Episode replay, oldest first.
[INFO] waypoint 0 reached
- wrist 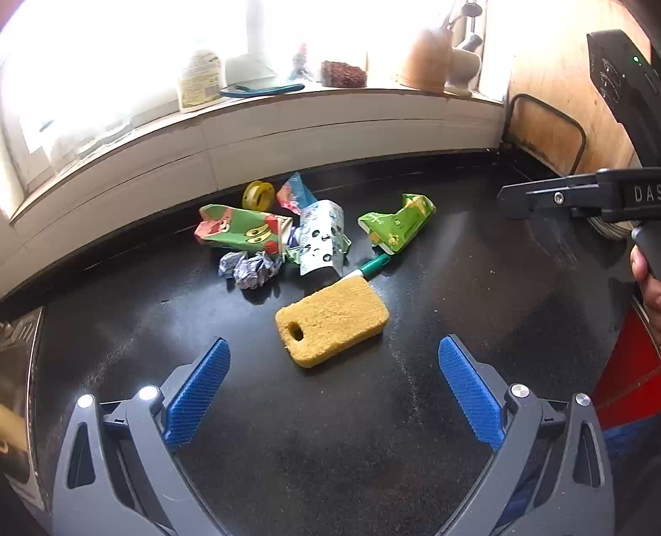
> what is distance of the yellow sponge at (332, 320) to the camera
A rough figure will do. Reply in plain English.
From the viewpoint of this photo, the yellow sponge at (332, 320) is 24 centimeters away.
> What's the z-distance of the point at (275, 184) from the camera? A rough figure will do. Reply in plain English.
The z-distance from the camera to the point at (275, 184) is 40 centimeters.
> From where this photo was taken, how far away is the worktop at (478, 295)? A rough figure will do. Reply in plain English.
The worktop at (478, 295) sits 29 centimeters from the camera.
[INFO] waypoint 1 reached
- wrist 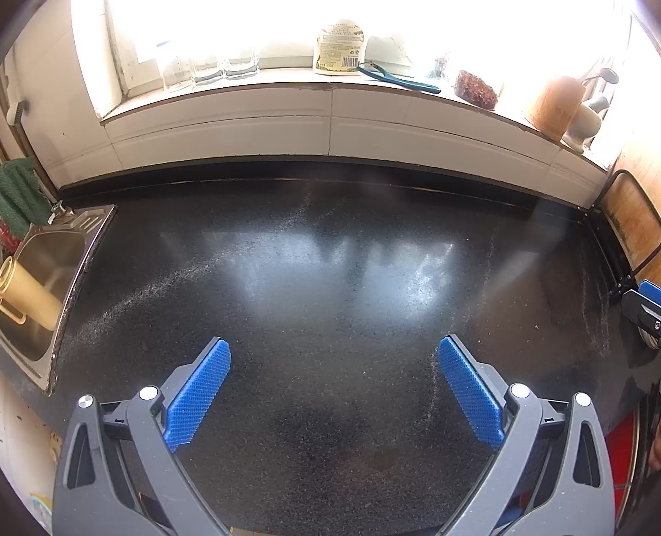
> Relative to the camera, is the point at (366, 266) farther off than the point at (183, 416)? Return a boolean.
true
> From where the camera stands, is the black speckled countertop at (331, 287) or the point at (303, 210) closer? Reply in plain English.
The nearer to the camera, of the black speckled countertop at (331, 287) and the point at (303, 210), is the black speckled countertop at (331, 287).
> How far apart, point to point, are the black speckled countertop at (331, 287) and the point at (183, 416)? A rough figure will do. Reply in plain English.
The black speckled countertop at (331, 287) and the point at (183, 416) are 26 centimeters apart.
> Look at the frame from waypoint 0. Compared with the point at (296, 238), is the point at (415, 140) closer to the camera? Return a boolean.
false
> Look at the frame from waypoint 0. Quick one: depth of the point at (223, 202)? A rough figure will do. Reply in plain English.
Seen from the camera, the point at (223, 202) lies at a depth of 38 centimeters.
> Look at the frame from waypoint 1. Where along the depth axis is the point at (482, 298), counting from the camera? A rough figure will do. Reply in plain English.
The estimated depth of the point at (482, 298) from the camera is 32 centimeters.
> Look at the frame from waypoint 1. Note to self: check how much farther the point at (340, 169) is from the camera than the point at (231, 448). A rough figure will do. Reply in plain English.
The point at (340, 169) is more remote from the camera than the point at (231, 448) by 21 centimeters.
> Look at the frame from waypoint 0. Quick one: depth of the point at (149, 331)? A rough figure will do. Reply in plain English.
The distance between the camera and the point at (149, 331) comes out to 26 centimeters.
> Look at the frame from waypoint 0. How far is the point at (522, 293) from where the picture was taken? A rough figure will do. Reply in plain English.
The point at (522, 293) lies at roughly 29 centimeters from the camera.
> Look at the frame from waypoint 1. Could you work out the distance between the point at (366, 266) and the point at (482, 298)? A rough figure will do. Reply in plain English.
Going straight from the point at (366, 266) to the point at (482, 298) covers 18 centimeters.
